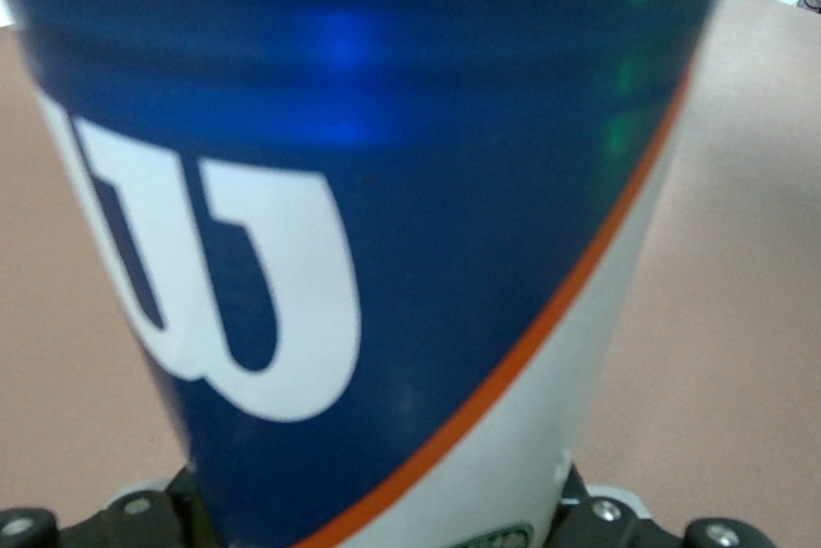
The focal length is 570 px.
Query: in my own camera frame should I move up or down so I'm pointing straight at the tennis ball can @ (376,259)
Result: That's a move up.
